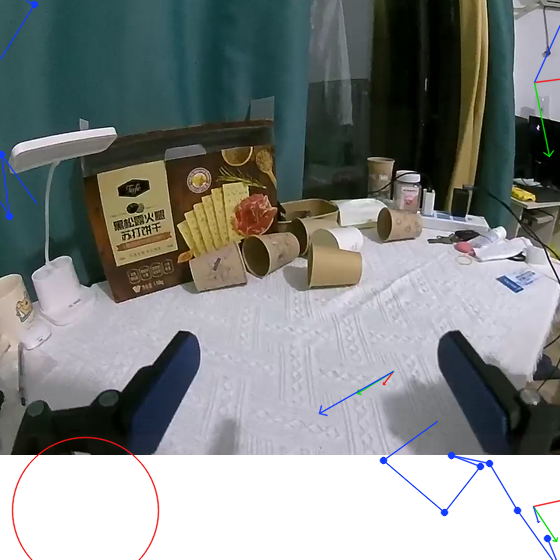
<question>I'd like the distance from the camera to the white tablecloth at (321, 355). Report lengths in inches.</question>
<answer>13.3</answer>
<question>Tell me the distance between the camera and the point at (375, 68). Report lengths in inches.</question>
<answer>48.2</answer>
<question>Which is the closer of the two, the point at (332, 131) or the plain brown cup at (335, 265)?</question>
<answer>plain brown cup at (335, 265)</answer>
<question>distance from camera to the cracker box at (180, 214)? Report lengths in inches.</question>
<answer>18.5</answer>
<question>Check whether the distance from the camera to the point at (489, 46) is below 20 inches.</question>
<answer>nope</answer>
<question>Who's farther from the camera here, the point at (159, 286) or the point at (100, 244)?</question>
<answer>point at (159, 286)</answer>
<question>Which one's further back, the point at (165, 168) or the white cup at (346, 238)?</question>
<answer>white cup at (346, 238)</answer>
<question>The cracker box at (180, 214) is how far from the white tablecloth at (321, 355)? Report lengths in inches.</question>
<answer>12.1</answer>
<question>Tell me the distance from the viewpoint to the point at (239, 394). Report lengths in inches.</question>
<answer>11.2</answer>
